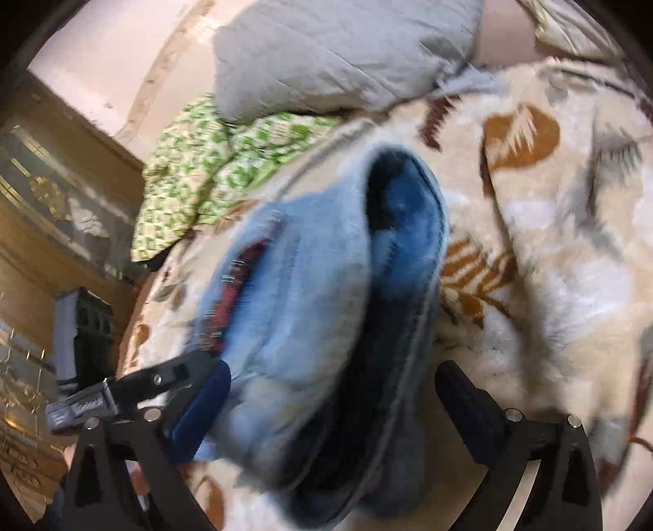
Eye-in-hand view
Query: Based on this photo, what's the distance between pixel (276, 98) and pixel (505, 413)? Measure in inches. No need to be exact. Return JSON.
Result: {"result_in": 19}
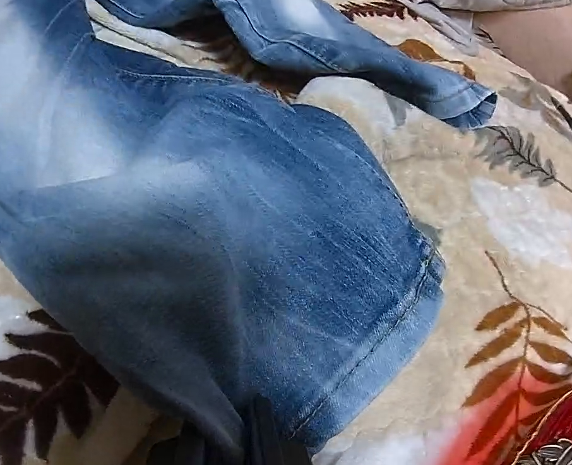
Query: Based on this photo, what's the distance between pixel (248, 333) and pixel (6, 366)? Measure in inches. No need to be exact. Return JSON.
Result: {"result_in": 4}
